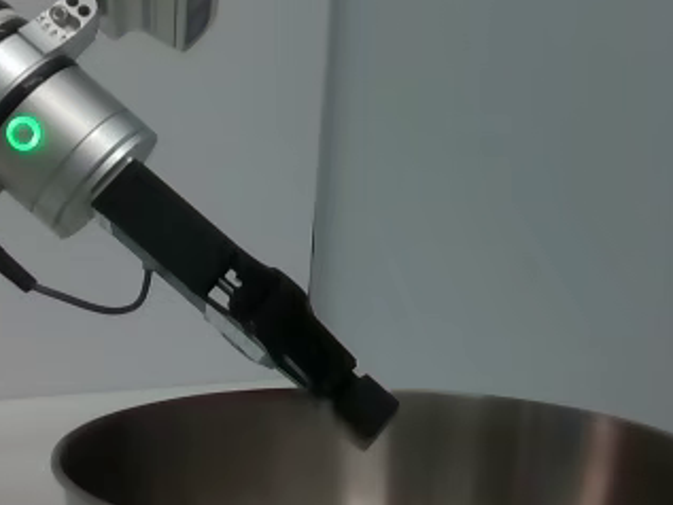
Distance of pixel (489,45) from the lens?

The camera is 84.2 cm from pixel (489,45).

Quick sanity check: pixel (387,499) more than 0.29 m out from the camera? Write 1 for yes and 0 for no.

1

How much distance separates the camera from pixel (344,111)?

Estimated at 97.6 cm.

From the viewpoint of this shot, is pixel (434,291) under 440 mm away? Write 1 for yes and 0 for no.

0

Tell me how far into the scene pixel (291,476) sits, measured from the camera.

It's 52.6 cm away.

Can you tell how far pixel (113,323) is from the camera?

Looks like 91.7 cm.

